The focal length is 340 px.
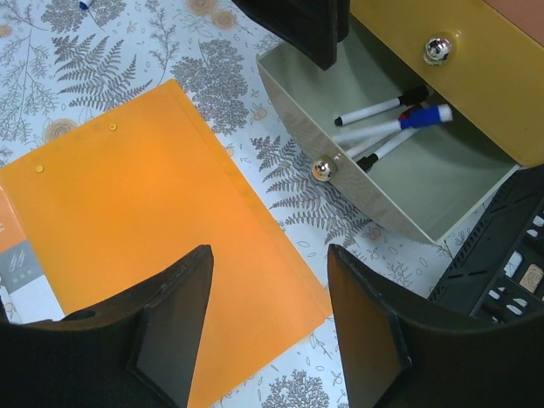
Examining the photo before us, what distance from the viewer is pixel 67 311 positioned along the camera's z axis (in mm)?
316

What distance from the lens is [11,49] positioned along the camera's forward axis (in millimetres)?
419

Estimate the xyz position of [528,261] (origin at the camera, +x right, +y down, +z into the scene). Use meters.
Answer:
(0.255, 0.057, 0.336)

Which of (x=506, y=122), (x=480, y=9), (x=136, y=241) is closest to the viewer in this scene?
(x=480, y=9)

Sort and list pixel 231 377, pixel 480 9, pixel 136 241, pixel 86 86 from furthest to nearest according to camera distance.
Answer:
pixel 86 86 → pixel 136 241 → pixel 231 377 → pixel 480 9

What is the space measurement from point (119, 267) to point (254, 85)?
24.8cm

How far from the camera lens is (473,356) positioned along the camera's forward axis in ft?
0.150

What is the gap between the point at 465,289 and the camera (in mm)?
273

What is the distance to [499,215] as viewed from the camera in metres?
0.317

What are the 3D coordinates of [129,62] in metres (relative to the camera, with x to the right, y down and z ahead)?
(-0.172, -0.170, 0.412)

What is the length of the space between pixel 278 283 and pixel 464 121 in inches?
9.62

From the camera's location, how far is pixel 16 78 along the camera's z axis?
40.7 centimetres

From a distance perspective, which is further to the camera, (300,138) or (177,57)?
(177,57)

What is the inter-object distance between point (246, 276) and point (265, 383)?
98 mm

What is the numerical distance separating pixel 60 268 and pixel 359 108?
341 millimetres

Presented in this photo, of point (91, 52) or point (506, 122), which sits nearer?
point (506, 122)

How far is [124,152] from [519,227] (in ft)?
1.231

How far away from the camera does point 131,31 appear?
1.398 ft

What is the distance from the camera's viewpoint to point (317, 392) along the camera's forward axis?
1.006ft

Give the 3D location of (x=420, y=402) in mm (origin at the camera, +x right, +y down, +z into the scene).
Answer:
(27, 36, 62)

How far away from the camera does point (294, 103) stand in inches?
11.36

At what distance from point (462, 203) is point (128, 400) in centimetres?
28.1

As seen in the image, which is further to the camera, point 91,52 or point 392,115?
point 91,52
